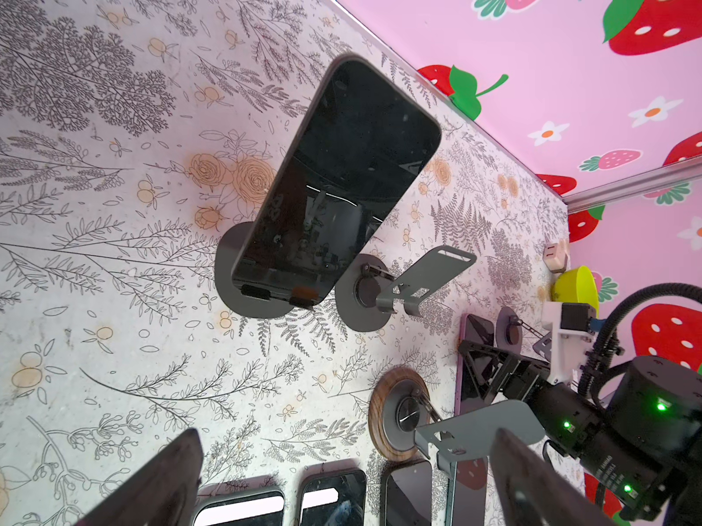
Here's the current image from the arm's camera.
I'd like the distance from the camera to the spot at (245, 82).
28.9cm
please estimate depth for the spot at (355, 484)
28.2cm
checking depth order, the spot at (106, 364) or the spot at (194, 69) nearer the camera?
the spot at (106, 364)
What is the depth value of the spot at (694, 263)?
58.2cm
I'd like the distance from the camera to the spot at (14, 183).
18.7cm
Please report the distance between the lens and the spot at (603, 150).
60.7cm
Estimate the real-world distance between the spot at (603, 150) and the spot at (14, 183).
85.0cm
